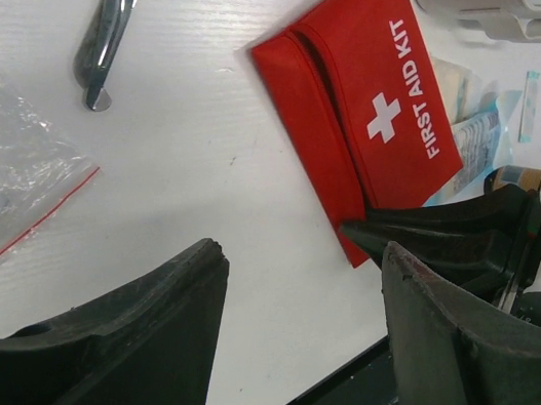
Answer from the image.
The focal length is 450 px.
farther one between the point at [257, 191] and the point at [443, 327]	point at [257, 191]
the point at [462, 98] rearward offset from the point at [301, 223] (inches)	4.0
depth of the point at [293, 310] (inches)	12.6
